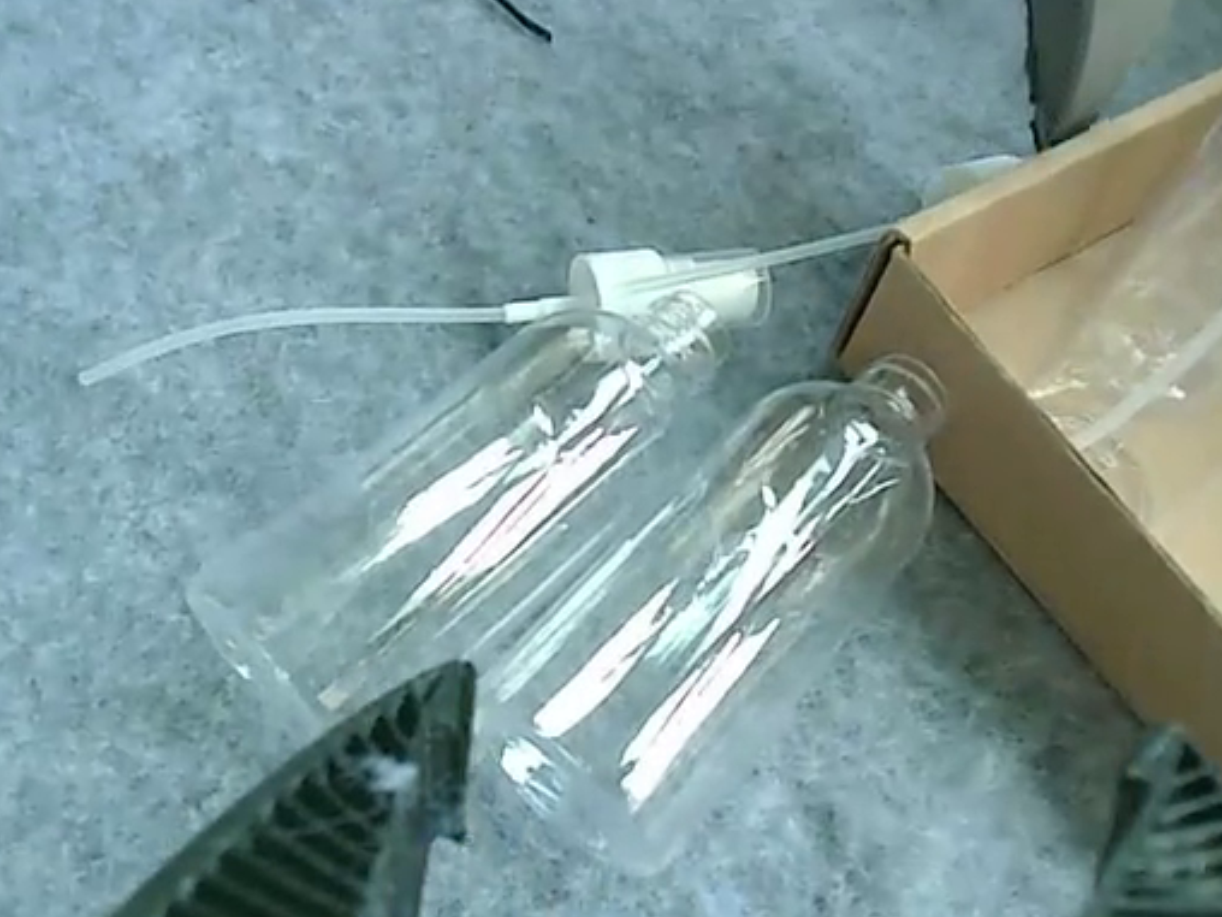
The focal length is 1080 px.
measured depth of the bottle at (650, 689)	20.4 cm
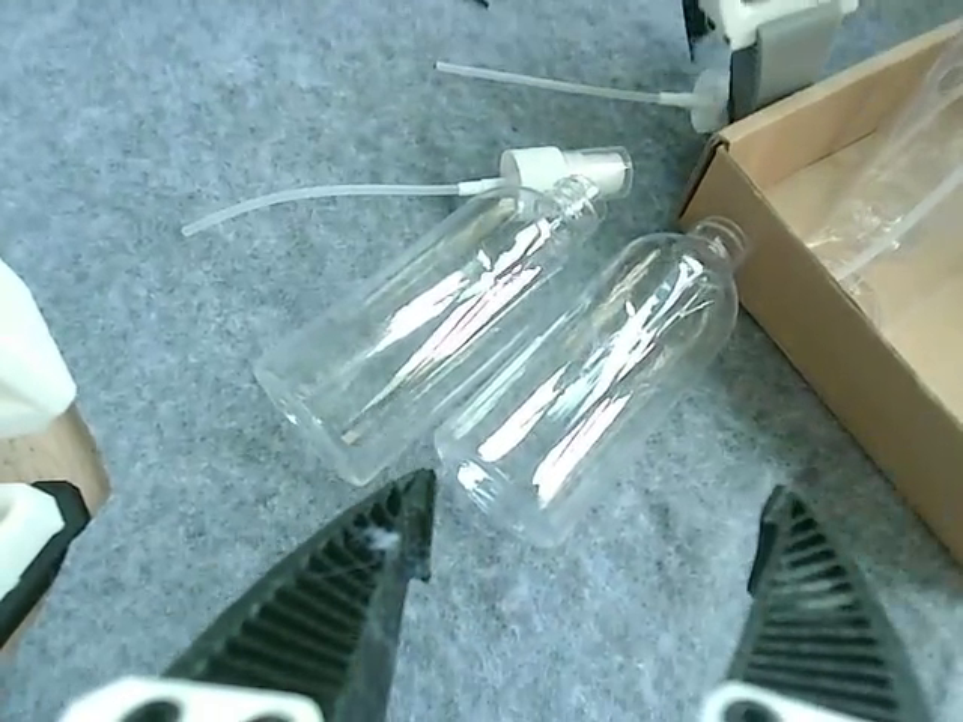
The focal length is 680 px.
measured depth of the cardboard box at (774, 172)	23.6 cm
